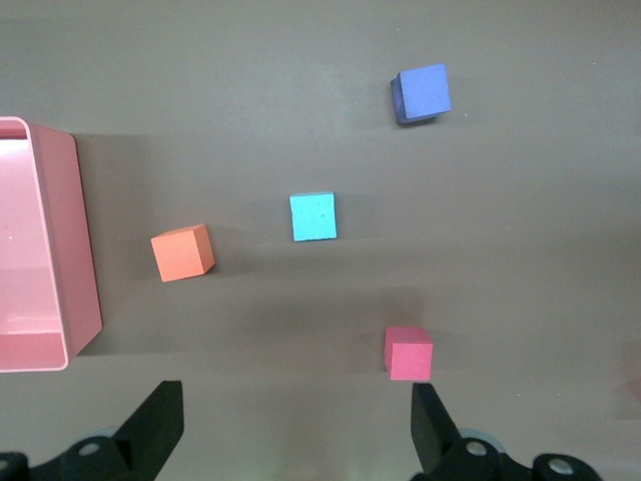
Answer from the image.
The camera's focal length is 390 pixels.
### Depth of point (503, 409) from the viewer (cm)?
64.6

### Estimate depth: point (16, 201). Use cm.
55.8

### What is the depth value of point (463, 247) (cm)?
59.0

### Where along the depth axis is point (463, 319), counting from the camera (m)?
0.613

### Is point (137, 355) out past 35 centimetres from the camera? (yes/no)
yes

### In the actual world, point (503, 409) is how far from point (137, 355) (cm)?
60.7

